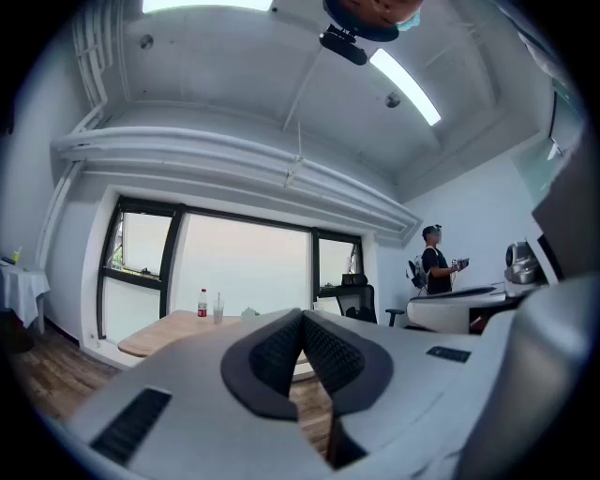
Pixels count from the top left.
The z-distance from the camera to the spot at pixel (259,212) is 1.50 m.
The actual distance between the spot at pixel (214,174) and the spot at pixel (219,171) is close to 0.14 m.
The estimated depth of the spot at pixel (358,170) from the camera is 2.23 m.
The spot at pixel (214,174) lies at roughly 1.20 m from the camera.
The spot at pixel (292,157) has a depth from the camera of 1.05 m.
